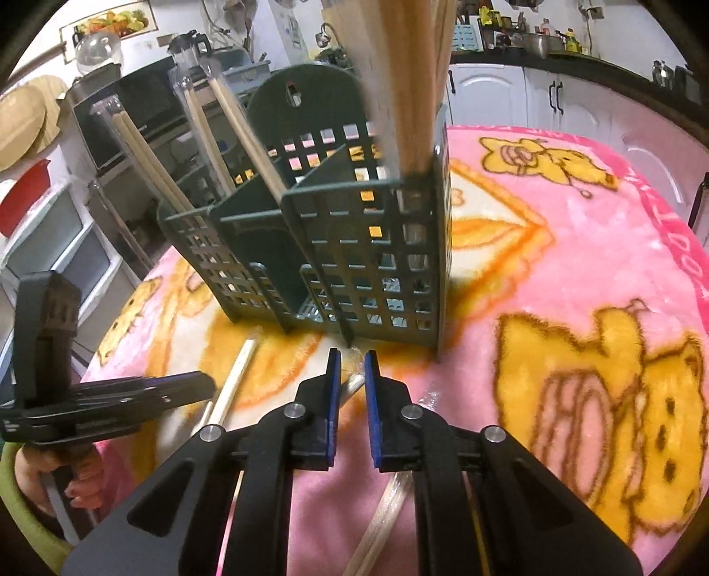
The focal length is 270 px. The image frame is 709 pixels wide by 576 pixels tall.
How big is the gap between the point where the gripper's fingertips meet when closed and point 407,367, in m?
0.04

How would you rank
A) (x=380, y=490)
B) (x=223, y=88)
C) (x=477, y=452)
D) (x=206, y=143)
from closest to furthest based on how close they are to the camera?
(x=477, y=452)
(x=380, y=490)
(x=223, y=88)
(x=206, y=143)

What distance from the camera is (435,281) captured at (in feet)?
0.37

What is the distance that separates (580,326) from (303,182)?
0.18 metres

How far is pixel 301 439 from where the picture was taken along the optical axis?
69mm

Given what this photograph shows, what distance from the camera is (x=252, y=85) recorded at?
1023 millimetres

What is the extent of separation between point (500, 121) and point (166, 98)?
4.743 feet

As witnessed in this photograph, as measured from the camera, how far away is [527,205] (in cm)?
22.2

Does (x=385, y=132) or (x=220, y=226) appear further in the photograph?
(x=220, y=226)

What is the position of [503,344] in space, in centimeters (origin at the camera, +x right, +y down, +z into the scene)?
(9.0, 3.1, 14.2)

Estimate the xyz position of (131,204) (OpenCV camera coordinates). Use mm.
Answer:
(-964, -380, 853)

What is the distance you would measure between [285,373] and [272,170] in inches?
5.11

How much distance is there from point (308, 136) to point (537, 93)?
1.24 metres

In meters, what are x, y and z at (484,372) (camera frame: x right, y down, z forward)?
(0.074, 0.046, 0.135)

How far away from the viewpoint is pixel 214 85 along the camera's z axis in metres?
0.13

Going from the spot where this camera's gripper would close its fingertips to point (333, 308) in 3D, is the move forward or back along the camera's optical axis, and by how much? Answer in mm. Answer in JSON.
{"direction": "forward", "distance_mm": 21}

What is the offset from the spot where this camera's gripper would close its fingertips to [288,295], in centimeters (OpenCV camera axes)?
(-4.2, -3.4, 4.3)

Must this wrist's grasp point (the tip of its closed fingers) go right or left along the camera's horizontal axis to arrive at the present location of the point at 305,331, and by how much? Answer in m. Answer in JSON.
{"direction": "left", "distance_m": 0.035}

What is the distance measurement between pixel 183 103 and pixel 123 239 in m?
0.76

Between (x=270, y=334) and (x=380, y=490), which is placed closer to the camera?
(x=380, y=490)

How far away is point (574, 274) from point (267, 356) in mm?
238

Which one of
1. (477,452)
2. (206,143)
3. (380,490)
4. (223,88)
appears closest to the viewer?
(477,452)

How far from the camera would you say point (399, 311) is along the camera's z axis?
0.451 feet

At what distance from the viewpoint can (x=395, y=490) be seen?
0.339 ft

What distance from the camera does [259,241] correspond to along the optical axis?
0.15 metres

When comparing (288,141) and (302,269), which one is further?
(288,141)

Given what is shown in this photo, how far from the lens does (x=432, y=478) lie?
5.1 centimetres
